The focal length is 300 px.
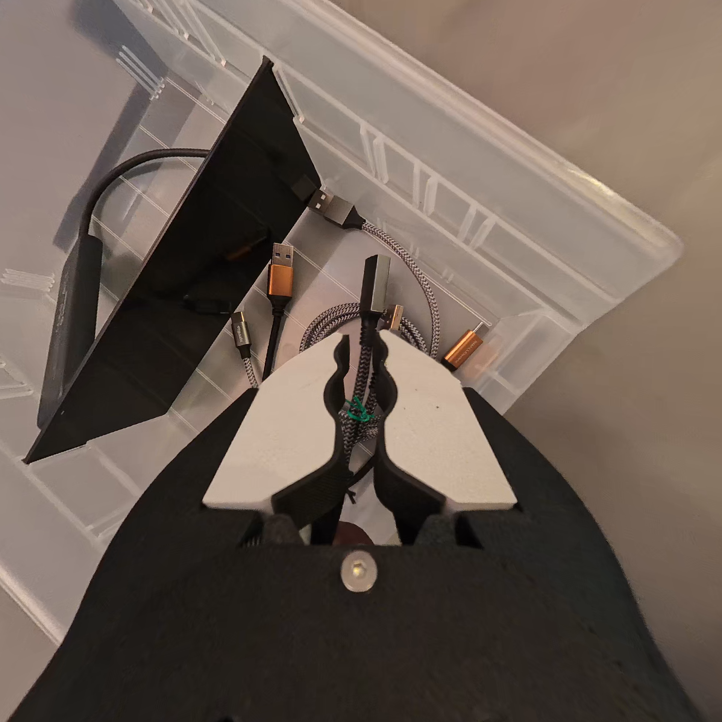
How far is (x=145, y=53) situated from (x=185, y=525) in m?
0.269

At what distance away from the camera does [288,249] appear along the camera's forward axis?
0.176 metres

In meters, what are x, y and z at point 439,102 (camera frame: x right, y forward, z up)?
(0.019, 0.075, 0.064)

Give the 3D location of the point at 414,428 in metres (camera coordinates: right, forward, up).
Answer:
(0.014, 0.080, -0.018)

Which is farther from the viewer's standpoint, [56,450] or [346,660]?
[56,450]

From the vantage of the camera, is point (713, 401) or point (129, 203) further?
point (129, 203)

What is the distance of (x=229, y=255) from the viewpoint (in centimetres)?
15.6

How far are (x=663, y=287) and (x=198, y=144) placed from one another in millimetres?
282

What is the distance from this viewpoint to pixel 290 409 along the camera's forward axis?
0.281ft

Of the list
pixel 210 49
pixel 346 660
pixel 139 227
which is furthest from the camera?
pixel 139 227

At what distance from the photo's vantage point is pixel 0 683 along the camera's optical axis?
0.967ft

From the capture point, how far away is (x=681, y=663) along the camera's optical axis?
164 millimetres

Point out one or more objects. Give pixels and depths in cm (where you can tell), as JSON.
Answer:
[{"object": "braided grey cable", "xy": [363, 367]}, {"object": "clear plastic bin", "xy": [508, 203]}, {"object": "black hub", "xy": [72, 324], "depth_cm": 15.8}, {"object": "black divider", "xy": [195, 297], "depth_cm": 15.5}]

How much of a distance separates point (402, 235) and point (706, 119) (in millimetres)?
157

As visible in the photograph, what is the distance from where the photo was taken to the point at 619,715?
0.036 meters

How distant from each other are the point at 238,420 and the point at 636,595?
231 mm

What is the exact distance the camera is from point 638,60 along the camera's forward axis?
15.2 cm

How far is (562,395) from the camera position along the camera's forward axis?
6.59 inches
